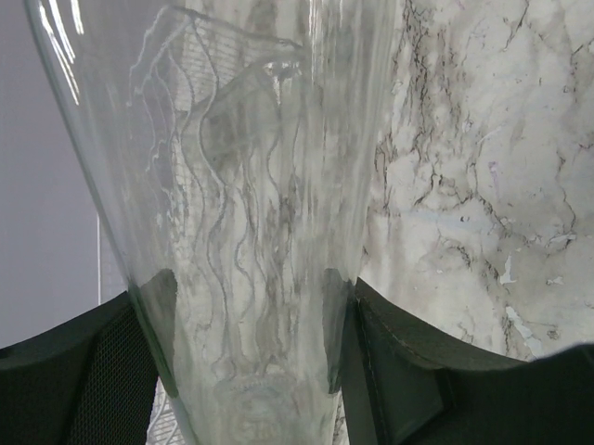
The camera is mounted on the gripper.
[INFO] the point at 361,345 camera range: 11 cm
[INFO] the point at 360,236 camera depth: 34 cm
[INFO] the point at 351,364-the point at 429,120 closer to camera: The point at 351,364
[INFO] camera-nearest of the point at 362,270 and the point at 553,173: The point at 553,173
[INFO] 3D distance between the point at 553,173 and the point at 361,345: 19 cm
